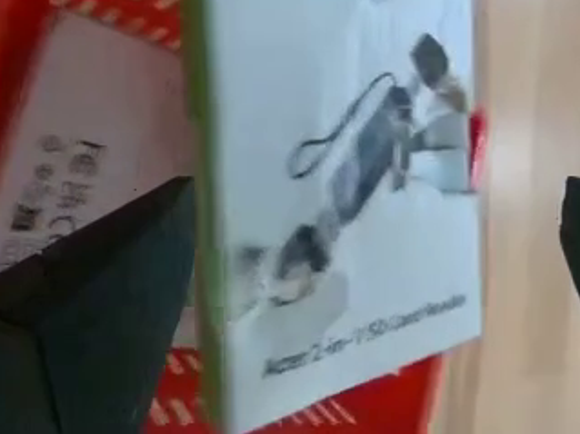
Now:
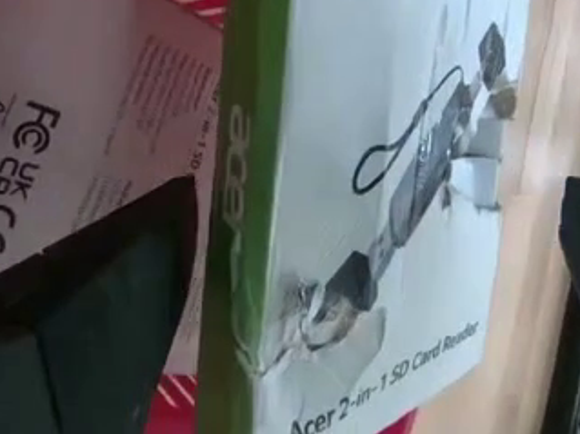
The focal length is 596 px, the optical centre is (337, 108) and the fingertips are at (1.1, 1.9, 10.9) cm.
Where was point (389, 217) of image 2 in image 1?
[331, 196]
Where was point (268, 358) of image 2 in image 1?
[236, 307]
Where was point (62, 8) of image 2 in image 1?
[96, 69]
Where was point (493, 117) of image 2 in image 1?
[451, 112]
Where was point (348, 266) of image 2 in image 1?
[298, 235]
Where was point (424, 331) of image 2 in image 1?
[398, 296]
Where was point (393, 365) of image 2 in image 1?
[368, 323]
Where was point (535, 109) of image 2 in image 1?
out of view
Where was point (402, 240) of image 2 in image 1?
[350, 215]
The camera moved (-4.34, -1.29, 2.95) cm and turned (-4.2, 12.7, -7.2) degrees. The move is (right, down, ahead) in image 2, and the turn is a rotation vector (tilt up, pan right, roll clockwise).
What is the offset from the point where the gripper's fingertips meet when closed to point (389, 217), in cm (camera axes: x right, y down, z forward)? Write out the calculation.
Match in image 1: (331, 196)
Lens distortion: small
Without the rotation = (331, 196) rotated by (4.2, -12.7, 7.2) degrees = (189, 144)
Shift in x = 189 - 389 = -200 px
Pixels from centre = 189 - 337 = -148 px
Depth = (focal length * move right - pixels from centre * move ahead) / shift = (596 * (-4.34) - (-148) * 2.95) / (-200) = (-2586.64 - (-436.6)) / (-200) = -2150.04 / (-200) = 10.8 cm
Right of the camera = (x - centre x) * depth / focal length = (389 - 337) * 10.8 / 596 = 0.9 cm
Down from the camera = (y - centre y) * depth / focal length = (217 - 108) * 10.8 / 596 = 2.0 cm
From the fingertips = (right, down, depth) - fingertips = (0.9, 2.0, 10.8) - (1.1, 1.9, 10.9) = (-0.2, 0.1, -0.1) cm
Between the fingers? yes
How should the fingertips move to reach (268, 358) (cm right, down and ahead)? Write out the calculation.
Match in image 1: (236, 307)
Lens distortion: small
Without the rotation = (236, 307) rotated by (4.2, -12.7, 7.2) degrees = (73, 248)
Shift in x = 73 - 268 = -195 px
Pixels from centre = 73 - 337 = -264 px
Depth = (focal length * move right - pixels from centre * move ahead) / shift = (596 * (-4.34) - (-264) * 2.95) / (-195) = (-2586.64 - (-778.8)) / (-195) = -1807.84 / (-195) = 9.3 cm
Right of the camera = (x - centre x) * depth / focal length = (268 - 337) * 9.3 / 596 = -1.1 cm
Down from the camera = (y - centre y) * depth / focal length = (358 - 108) * 9.3 / 596 = 3.9 cm
From the fingertips = (right, down, depth) - fingertips = (-1.1, 3.9, 9.3) - (1.1, 1.9, 10.9) = (-2.2, 2.0, -1.6) cm
Between the fingers? maybe
